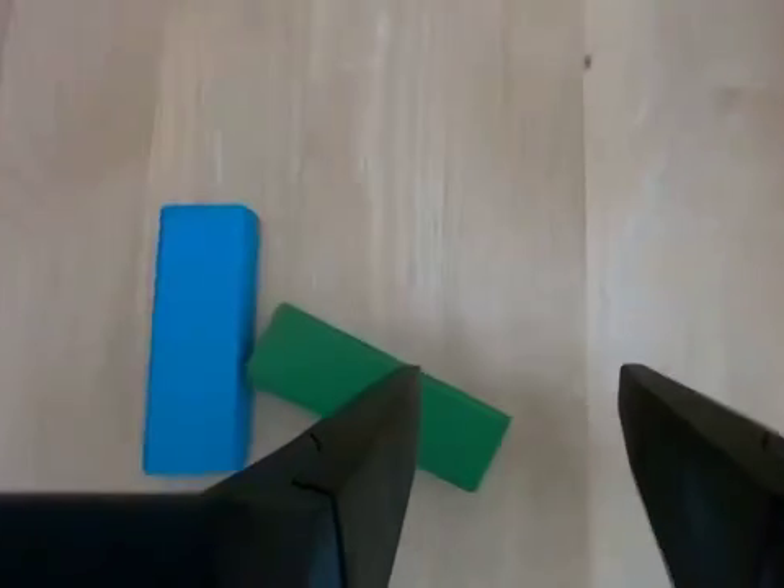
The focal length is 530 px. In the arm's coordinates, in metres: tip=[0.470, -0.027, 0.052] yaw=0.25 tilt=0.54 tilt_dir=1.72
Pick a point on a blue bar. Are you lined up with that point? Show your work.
Blue bar: at (198, 392)
Going straight down, the gripper lands at: (492, 388)
Offset right in the picture: about -0.081 m
Offset up in the picture: about -0.003 m
Picture right, in the arm's axes = (cos(yaw), sin(yaw)) = (cos(0.25), sin(0.25)) = (0.969, 0.247)
Picture up, in the arm's axes = (-sin(yaw), cos(yaw)) = (-0.247, 0.969)
Move = offset right * picture right + offset up * picture up = -0.081 * (0.969, 0.247) + (-0.003) * (-0.247, 0.969) = (-0.078, -0.023) m
Goal = tip + move = (0.470, -0.027) + (-0.078, -0.023) = (0.392, -0.050) m
Distance to move = sqrt((-0.078)^2 + (-0.023)^2) = 0.081 m
Lined up (within 0.02 m)? 0.081 >= 0.02, so no
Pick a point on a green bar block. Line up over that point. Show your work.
Green bar block: at (314, 366)
Going straight down, the gripper lands at: (492, 388)
Offset right in the picture: about -0.051 m
Offset up in the picture: about 0.005 m
Picture right, in the arm's axes = (cos(yaw), sin(yaw)) = (cos(0.25), sin(0.25)) = (0.969, 0.247)
Picture up, in the arm's axes = (-sin(yaw), cos(yaw)) = (-0.247, 0.969)
Move = offset right * picture right + offset up * picture up = -0.051 * (0.969, 0.247) + 0.005 * (-0.247, 0.969) = (-0.051, -0.008) m
Goal = tip + move = (0.470, -0.027) + (-0.051, -0.008) = (0.419, -0.035) m
Distance to move = sqrt((-0.051)^2 + (-0.008)^2) = 0.052 m
Lined up already (within 0.02 m)? 0.052 >= 0.02, so no
